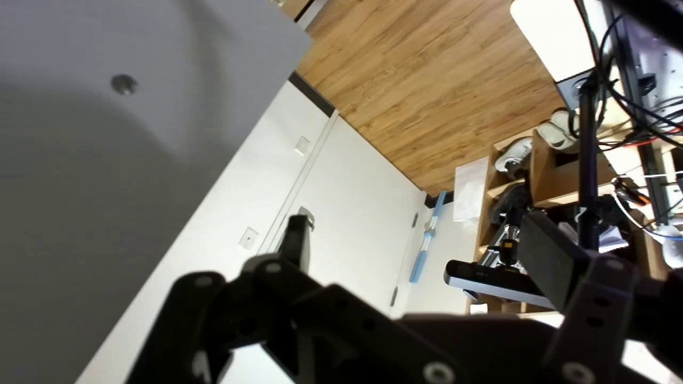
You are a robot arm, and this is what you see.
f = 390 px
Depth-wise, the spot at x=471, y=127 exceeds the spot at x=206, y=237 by forty-eight centimetres.
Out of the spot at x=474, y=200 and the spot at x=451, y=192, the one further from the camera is the spot at x=451, y=192.
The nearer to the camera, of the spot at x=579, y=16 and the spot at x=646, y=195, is the spot at x=579, y=16.
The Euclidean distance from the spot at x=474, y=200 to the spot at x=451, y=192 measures forty centimetres.
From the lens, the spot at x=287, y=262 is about twelve centimetres away.
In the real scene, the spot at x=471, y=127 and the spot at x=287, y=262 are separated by two hundred thirty-seven centimetres, point to point.
